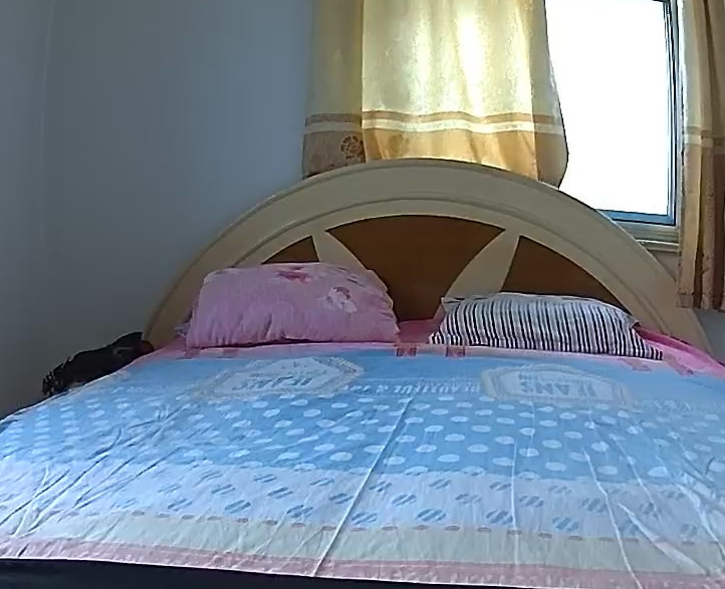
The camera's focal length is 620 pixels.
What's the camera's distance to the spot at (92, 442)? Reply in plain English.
The camera is 0.95 meters from the spot at (92, 442).
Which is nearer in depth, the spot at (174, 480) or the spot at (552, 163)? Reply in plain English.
the spot at (174, 480)
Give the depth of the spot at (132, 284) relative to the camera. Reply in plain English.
The camera is 2.25 meters from the spot at (132, 284).
